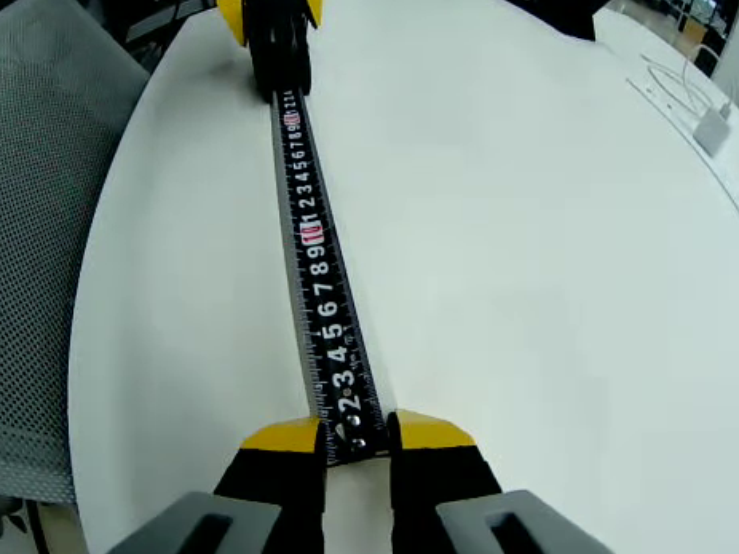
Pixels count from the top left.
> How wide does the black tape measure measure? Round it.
approximately 1 inch
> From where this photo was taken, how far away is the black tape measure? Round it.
approximately 5 inches
